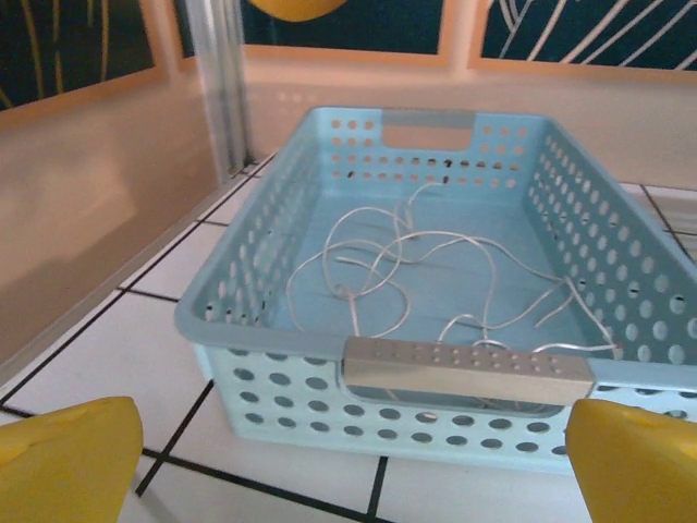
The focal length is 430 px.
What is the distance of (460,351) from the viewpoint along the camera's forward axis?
14.1cm

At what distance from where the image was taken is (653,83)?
39.7 centimetres

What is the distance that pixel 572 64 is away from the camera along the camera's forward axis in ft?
1.336

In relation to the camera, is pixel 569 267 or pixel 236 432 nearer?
pixel 236 432

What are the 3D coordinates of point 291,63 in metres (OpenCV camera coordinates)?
(-0.062, -0.224, 0.480)

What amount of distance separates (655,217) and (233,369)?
16.01 inches

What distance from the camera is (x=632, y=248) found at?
8.76 inches

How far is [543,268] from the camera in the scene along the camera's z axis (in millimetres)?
315

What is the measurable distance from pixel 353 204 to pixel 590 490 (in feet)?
1.078

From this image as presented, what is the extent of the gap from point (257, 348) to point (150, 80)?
1.189ft

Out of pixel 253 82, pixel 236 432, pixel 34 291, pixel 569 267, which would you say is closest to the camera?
pixel 236 432

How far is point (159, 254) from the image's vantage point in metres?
0.339

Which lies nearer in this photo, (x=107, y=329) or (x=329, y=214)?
(x=107, y=329)

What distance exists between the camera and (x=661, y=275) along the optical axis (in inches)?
7.78

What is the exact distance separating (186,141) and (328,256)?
0.817 feet

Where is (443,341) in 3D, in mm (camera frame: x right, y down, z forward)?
(57, 46, 254)

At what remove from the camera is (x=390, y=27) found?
433 mm

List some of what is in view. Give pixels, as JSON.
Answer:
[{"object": "cable", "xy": [349, 293]}]
